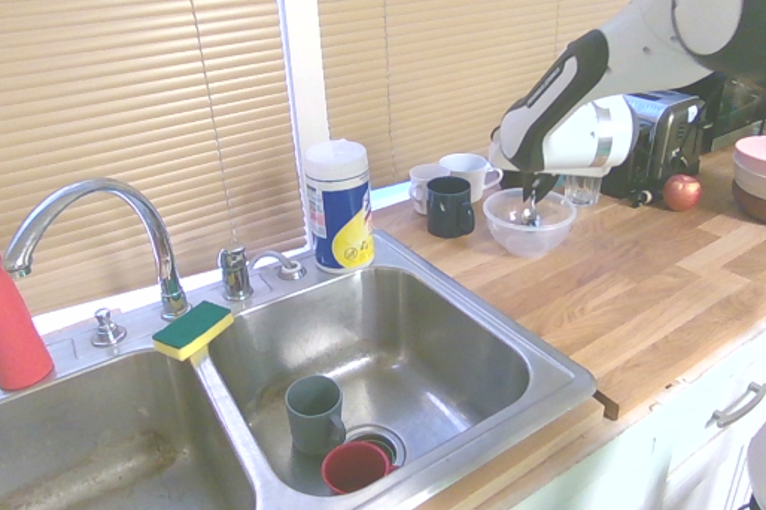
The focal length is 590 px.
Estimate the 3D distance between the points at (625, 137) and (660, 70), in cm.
19.3
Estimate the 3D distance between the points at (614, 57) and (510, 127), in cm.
19.6
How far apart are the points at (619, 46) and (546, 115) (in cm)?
12.5
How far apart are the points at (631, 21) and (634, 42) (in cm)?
2.2
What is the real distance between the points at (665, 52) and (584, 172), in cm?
42.9
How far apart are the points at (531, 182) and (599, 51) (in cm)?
43.2
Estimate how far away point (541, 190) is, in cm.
103.2
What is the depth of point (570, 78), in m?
0.653
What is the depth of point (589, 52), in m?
0.620
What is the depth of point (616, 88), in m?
0.623
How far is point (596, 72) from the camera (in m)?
0.617
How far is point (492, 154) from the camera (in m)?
0.965
